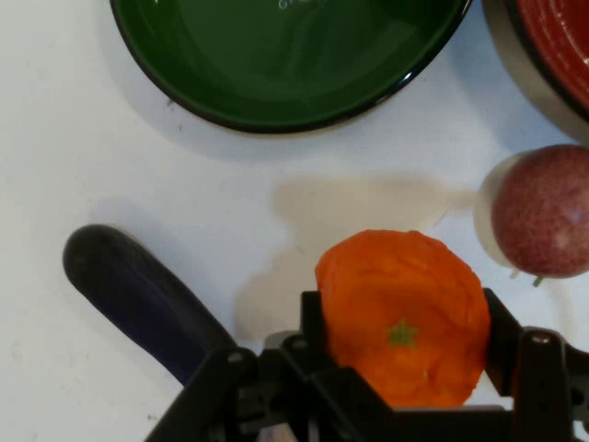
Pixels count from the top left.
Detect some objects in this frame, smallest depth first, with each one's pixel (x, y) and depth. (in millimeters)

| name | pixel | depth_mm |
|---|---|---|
| red round fruit | [540, 212] | 259 |
| dark purple eggplant | [121, 278] | 337 |
| green bowl | [246, 65] | 350 |

